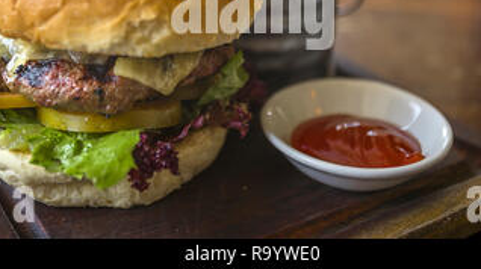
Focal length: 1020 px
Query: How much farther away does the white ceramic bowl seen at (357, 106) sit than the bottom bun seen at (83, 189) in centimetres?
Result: 6.6 centimetres
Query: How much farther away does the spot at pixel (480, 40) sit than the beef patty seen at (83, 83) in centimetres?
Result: 19.0 centimetres
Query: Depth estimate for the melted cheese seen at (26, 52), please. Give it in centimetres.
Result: 39.9 centimetres
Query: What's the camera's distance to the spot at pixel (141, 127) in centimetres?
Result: 39.9 centimetres
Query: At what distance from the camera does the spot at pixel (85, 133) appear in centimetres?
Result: 39.6 centimetres
